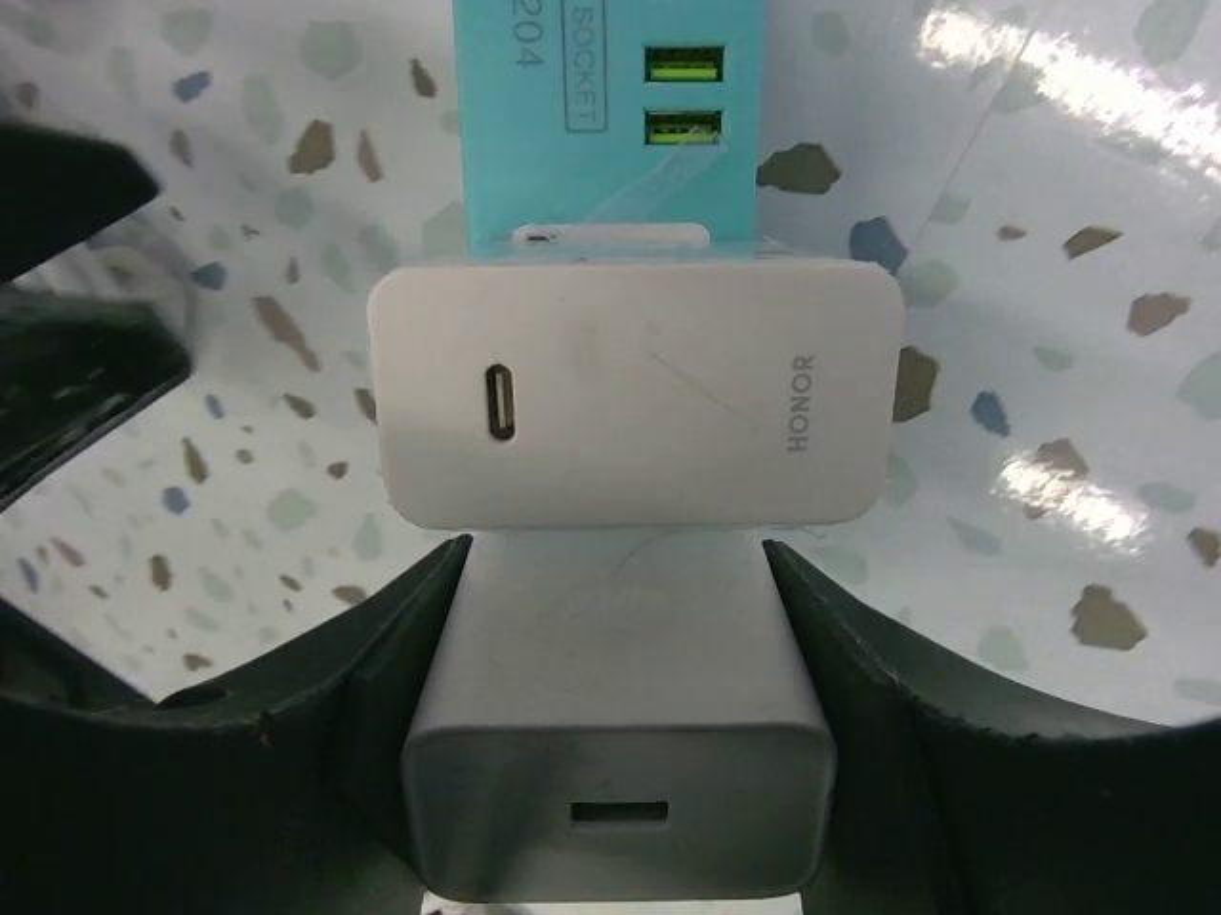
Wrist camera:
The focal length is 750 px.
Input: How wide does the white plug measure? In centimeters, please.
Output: Approximately 3.0 centimetres
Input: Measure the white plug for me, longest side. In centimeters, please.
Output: Approximately 5.8 centimetres
